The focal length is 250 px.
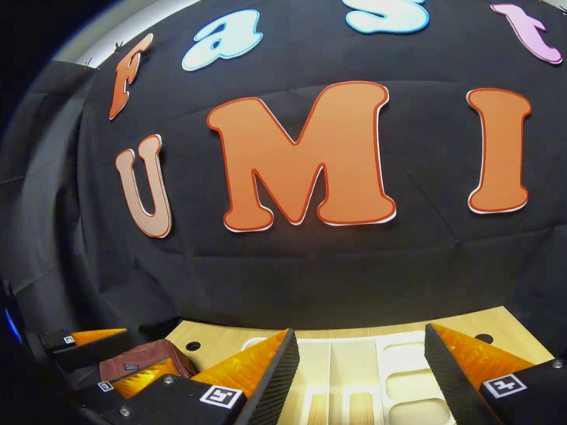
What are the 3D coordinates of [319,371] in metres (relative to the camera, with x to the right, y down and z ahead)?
(0.048, 0.350, 0.391)

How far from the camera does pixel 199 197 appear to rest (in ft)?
1.905

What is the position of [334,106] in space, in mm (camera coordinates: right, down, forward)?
(81, -222, 410)

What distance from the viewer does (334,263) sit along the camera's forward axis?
51.9 cm

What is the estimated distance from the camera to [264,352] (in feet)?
0.378

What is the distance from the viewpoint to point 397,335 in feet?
1.108

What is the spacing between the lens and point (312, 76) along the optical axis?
41.7 centimetres

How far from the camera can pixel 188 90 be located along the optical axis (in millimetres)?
523

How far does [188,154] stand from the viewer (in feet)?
1.826

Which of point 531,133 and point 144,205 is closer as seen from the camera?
point 531,133

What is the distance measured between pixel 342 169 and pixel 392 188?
0.101 m

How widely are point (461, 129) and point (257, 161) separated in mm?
398

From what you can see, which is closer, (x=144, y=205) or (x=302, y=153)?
(x=302, y=153)

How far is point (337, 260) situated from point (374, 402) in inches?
14.15

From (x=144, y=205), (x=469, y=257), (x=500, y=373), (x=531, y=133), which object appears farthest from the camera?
(x=144, y=205)

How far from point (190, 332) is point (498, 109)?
1.113m

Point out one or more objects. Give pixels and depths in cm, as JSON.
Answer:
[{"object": "white bookshelf", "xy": [356, 392], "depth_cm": 36.7}]

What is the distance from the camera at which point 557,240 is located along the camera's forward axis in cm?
30.9
